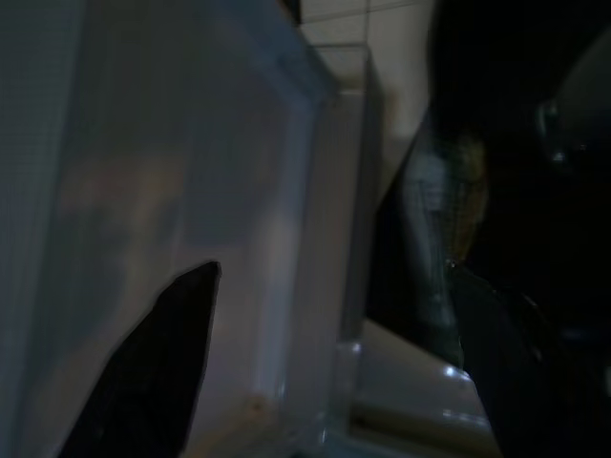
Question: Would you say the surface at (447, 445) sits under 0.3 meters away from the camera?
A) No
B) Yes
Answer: A

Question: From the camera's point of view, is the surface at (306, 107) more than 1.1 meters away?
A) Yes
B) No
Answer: B

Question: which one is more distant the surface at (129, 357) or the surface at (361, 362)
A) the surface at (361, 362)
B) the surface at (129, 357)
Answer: A

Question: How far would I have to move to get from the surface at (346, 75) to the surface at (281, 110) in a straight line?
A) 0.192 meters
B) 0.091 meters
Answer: B

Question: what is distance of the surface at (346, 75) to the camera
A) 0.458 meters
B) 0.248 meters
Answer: A

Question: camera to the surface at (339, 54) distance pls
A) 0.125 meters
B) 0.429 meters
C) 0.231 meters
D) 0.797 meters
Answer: B

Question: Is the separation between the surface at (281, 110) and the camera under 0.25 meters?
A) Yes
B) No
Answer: B

